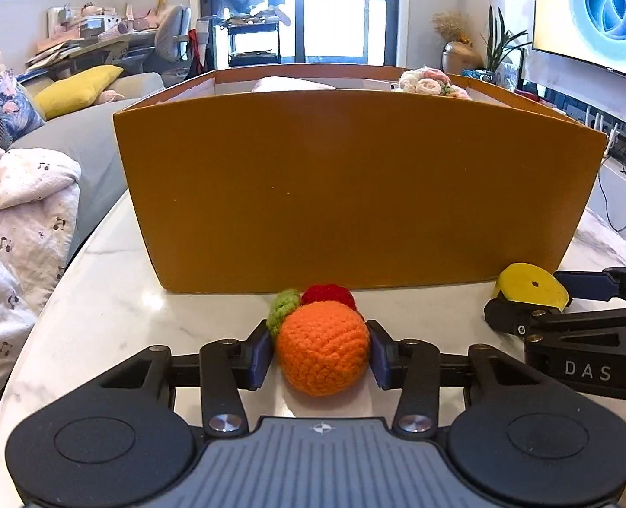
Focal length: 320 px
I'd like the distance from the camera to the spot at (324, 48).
Somewhere near 2270 mm.
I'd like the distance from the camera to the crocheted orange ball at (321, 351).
Somewhere near 112 mm.
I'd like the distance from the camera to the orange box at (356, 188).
Somewhere near 149 mm.
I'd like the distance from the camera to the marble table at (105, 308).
Somewhere near 175 mm.
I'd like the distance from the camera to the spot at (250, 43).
Somewhere near 1824 mm.
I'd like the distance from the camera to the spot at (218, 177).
Somewhere near 144 mm.
